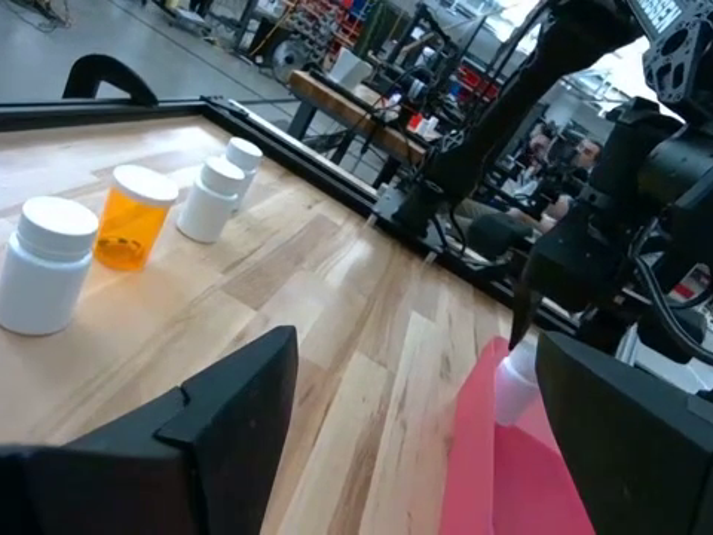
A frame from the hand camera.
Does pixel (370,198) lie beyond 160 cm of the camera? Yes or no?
no
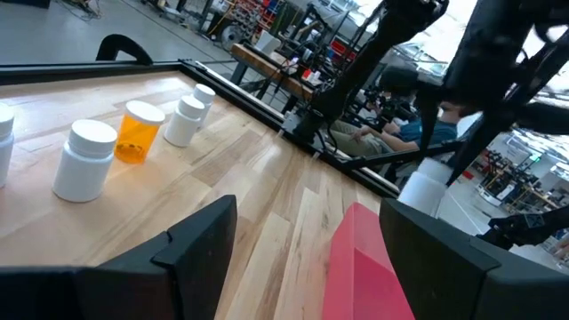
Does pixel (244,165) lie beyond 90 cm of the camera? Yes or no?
no
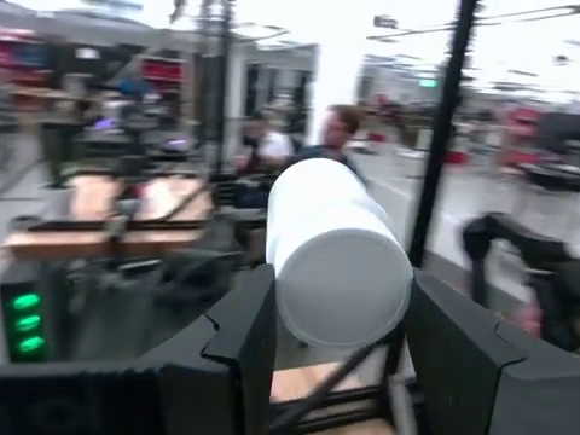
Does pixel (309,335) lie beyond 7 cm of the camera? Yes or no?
yes
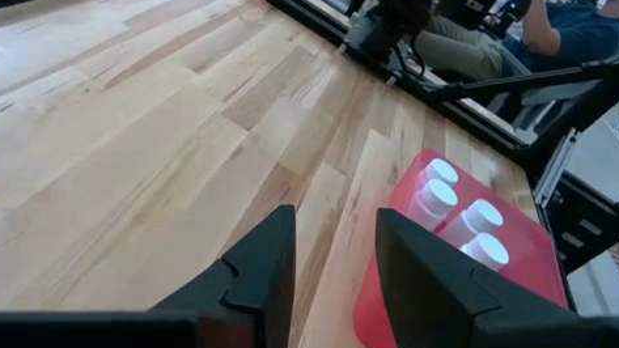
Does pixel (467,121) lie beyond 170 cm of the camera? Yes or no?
no
